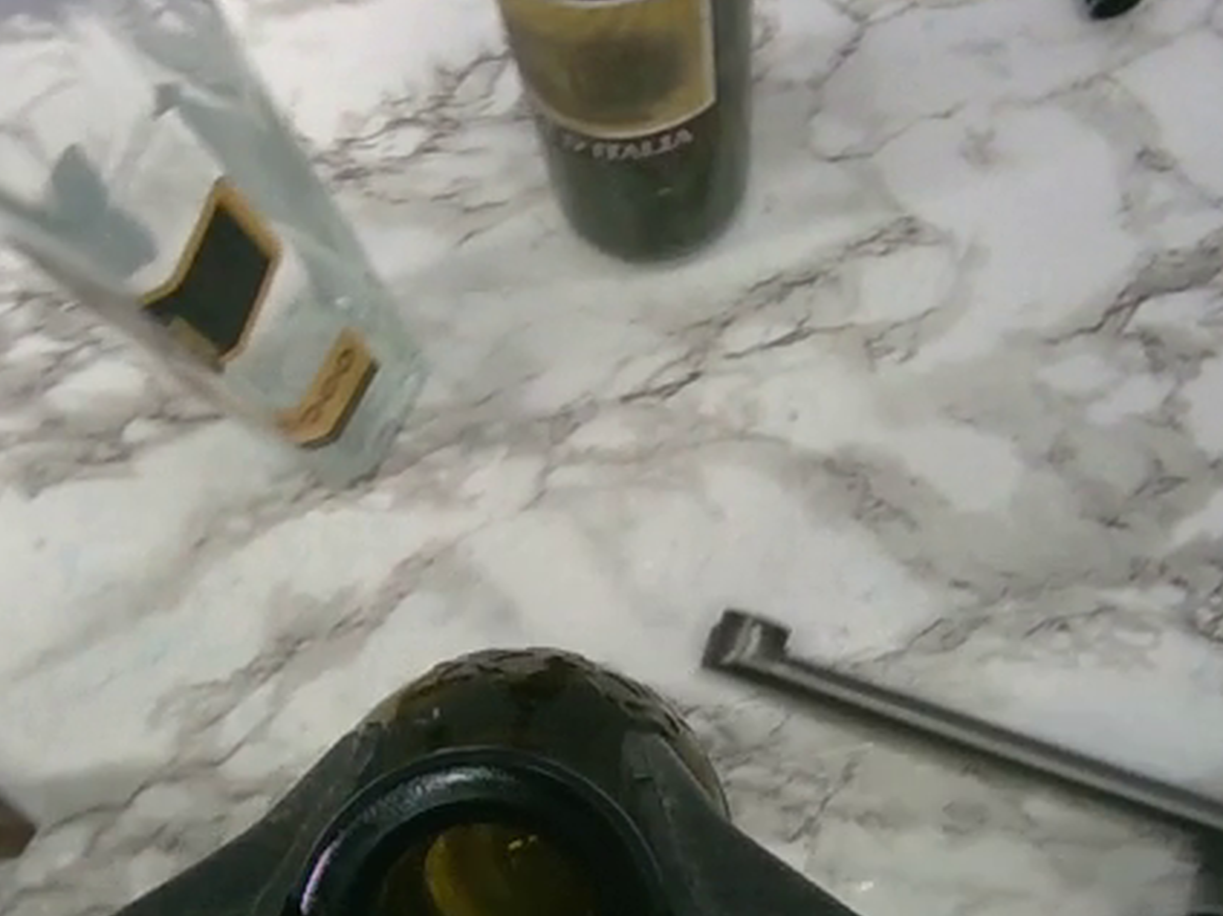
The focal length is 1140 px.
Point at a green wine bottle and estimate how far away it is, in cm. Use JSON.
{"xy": [623, 4], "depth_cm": 28.9}
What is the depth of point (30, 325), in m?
0.467
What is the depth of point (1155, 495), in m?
0.383
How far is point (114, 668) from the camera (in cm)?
43.0
